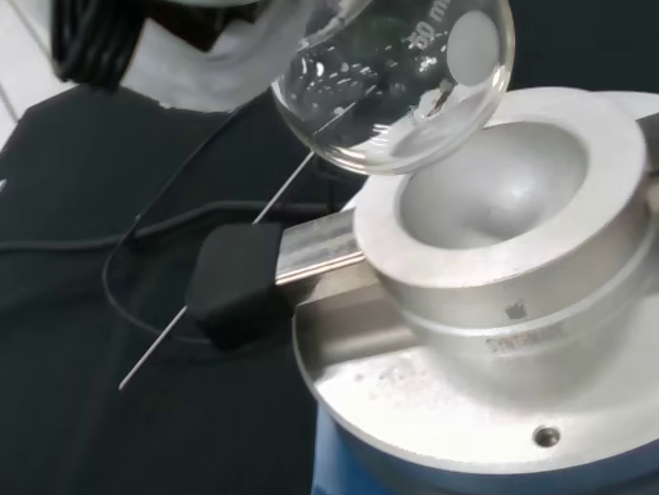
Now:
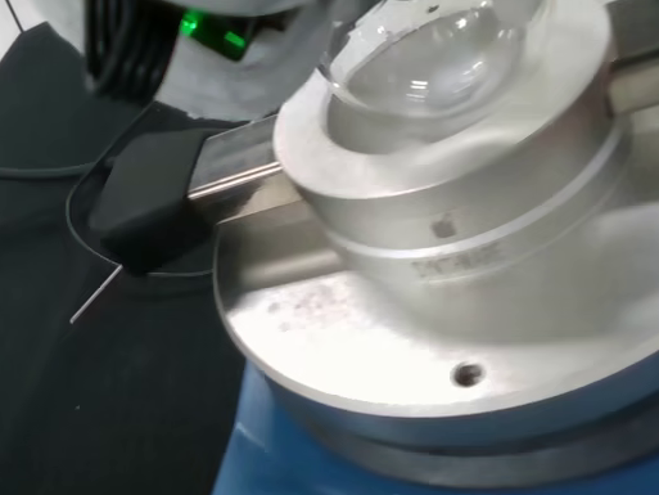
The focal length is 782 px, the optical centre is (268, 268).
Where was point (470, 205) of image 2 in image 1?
[539, 292]
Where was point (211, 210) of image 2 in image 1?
[295, 293]
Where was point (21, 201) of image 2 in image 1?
[51, 271]
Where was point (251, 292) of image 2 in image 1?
[333, 364]
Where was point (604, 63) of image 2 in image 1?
[643, 175]
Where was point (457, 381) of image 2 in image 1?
[537, 441]
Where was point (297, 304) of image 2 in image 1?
[380, 375]
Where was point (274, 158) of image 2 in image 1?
[356, 250]
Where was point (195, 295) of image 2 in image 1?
[237, 360]
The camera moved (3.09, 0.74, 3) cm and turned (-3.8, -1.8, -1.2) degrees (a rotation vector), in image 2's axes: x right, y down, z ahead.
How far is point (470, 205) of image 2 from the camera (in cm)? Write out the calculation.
Match in image 1: (539, 292)
Lens distortion: small
Corrected for the turn = (539, 292) rotated by (3.8, 1.8, 1.2) degrees = (567, 246)
Shift in x = 567 - 470 = 97 px
Pixels from centre = 567 - 268 = 299 px
Depth = (focal length · move right - pixels from centre · move ahead) / shift = (782 · 3.09 - 299 · 3) / 97 = (2416.38 - 897) / 97 = 1519.38 / 97 = 15.7 cm
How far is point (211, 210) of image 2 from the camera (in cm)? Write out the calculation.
Match in image 1: (295, 293)
Lens distortion: small
Corrected for the turn = (295, 293) rotated by (3.8, 1.8, 1.2) degrees = (320, 242)
Shift in x = 320 - 211 = 109 px
Pixels from centre = 320 - 268 = 52 px
Depth = (focal length · move right - pixels from centre · move ahead) / shift = (782 · 3.09 - 52 · 3) / 109 = (2416.38 - 156) / 109 = 2260.38 / 109 = 20.7 cm
